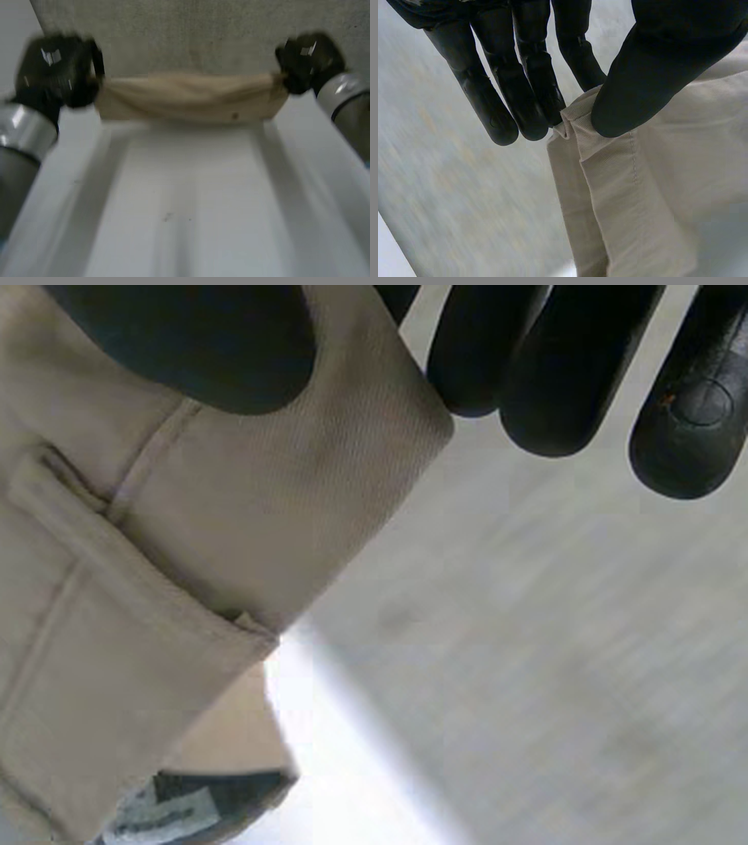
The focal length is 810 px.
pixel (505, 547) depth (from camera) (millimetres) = 621
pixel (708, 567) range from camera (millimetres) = 568
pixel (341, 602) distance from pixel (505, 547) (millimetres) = 145
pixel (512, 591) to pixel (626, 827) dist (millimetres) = 194
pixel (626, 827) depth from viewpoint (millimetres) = 608
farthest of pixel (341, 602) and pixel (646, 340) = pixel (341, 602)
